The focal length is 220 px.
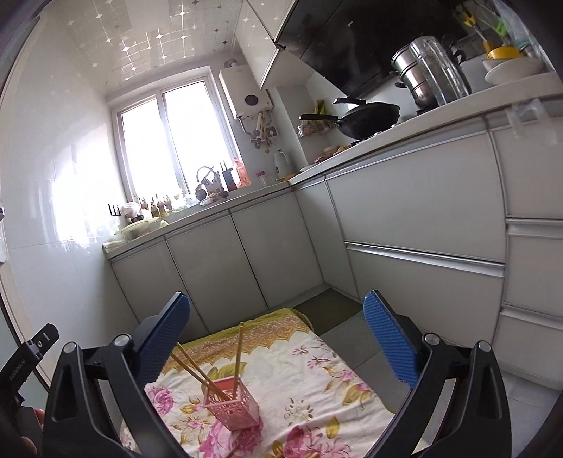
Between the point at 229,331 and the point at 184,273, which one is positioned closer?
the point at 229,331

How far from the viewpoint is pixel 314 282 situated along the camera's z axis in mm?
1384

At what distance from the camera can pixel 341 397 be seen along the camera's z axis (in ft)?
1.04

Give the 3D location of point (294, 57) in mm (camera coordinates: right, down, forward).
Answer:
(112, -1151, 1081)

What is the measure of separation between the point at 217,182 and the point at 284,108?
31.59 inches

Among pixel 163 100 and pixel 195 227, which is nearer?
pixel 195 227

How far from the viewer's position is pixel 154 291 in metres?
1.09

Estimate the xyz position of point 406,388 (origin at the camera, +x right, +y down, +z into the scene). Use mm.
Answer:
(435, 521, 493)

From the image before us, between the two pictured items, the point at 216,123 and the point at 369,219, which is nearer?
the point at 369,219

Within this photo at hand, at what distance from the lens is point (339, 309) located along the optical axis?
116.6 centimetres

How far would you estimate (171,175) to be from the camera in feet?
5.62

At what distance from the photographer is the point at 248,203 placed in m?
1.23

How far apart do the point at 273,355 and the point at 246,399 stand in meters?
0.21

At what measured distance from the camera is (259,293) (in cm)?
127.5

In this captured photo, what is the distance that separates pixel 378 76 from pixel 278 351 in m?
1.33

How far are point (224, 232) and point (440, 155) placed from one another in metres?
1.08

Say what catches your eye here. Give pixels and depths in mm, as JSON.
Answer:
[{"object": "black wok", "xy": [362, 117], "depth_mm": 781}, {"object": "basket", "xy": [232, 404], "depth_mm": 289}]

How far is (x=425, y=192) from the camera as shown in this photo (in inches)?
18.73
